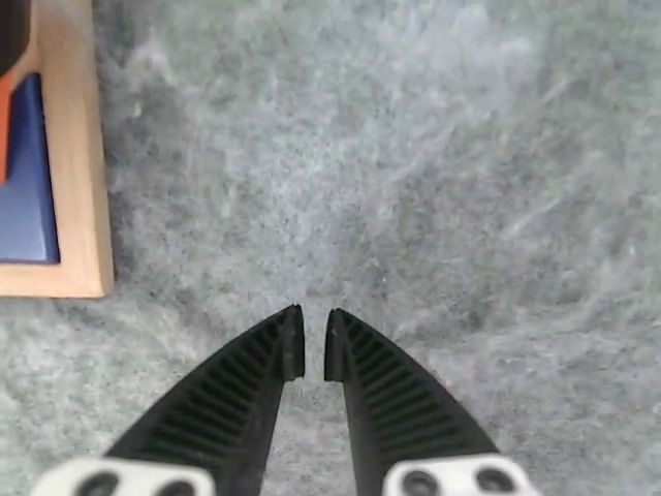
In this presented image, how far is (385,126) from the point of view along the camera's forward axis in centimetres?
13.2

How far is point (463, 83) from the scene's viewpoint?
0.426 ft

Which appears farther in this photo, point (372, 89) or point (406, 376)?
point (372, 89)

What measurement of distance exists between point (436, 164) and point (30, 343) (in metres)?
0.14

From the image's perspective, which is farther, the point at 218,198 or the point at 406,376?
the point at 218,198

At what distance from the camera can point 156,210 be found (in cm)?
13.7

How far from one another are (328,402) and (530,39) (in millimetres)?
124

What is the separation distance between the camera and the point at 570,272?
0.476ft

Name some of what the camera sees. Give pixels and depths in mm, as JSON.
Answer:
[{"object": "tray", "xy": [71, 155], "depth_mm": 126}]

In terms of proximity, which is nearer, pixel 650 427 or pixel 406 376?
pixel 406 376

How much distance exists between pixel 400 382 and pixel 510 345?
6.8 centimetres

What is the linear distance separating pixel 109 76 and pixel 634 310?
0.560ft

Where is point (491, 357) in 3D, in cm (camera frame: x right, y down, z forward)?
(5.3, 3.7, 15.2)

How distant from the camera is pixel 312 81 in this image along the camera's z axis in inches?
5.06

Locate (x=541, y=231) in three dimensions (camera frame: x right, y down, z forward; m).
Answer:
(0.065, -0.004, 0.142)

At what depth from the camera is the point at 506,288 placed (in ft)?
0.48

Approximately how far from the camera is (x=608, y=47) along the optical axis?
0.13 metres

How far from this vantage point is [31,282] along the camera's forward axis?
0.437 ft
